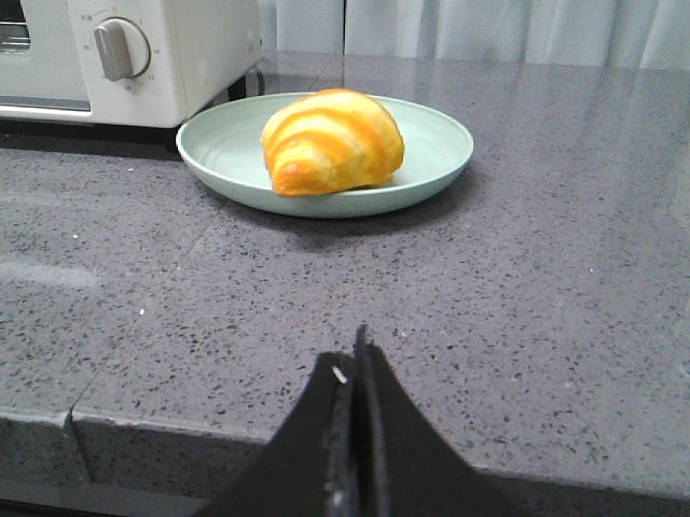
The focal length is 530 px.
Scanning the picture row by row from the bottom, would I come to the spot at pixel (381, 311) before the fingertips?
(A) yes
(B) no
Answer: B
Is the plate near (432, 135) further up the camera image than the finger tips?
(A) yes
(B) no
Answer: A
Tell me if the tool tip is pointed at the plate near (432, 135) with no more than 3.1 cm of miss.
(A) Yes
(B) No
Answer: B
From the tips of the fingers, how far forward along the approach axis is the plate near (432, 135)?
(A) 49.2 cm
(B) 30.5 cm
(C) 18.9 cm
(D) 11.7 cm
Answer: B
